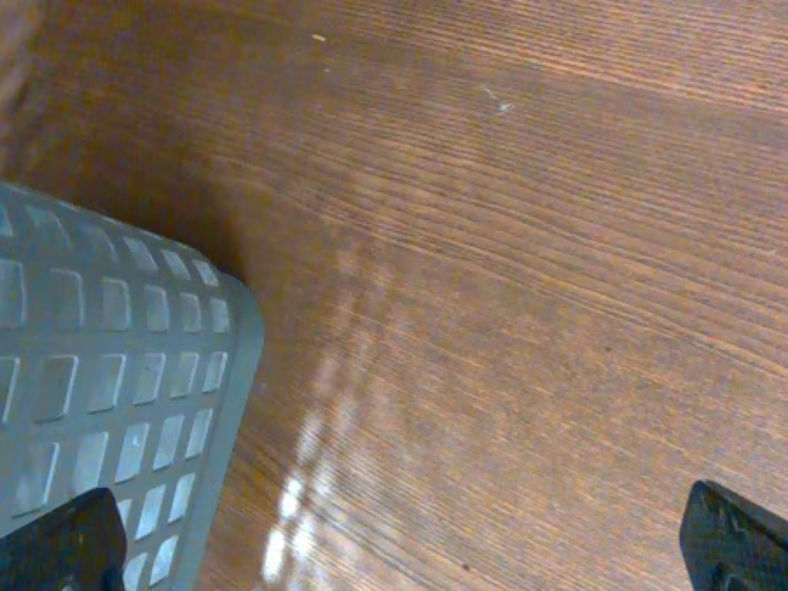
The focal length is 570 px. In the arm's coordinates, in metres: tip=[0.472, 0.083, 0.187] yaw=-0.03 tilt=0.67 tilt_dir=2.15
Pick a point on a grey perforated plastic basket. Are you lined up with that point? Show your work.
Grey perforated plastic basket: pixel (53, 334)
Spot straight below the gripper: (569, 419)
Offset right in the picture: about -0.153 m
Offset up in the picture: about 0.033 m
Picture right, in the arm's axes = (cos(yaw), sin(yaw)) = (cos(-0.03), sin(-0.03)) = (1.000, -0.030)
Picture up, in the arm's axes = (-sin(yaw), cos(yaw)) = (0.030, 1.000)
Move = offset right * picture right + offset up * picture up = -0.153 * (1.000, -0.030) + 0.033 * (0.030, 1.000) = (-0.152, 0.038) m
Target = tip + move = (0.472, 0.083) + (-0.152, 0.038) = (0.320, 0.121) m
Distance to move = sqrt((-0.152)^2 + 0.038^2) = 0.157 m
Lined up (within 0.02 m)? 0.157 >= 0.02, so no
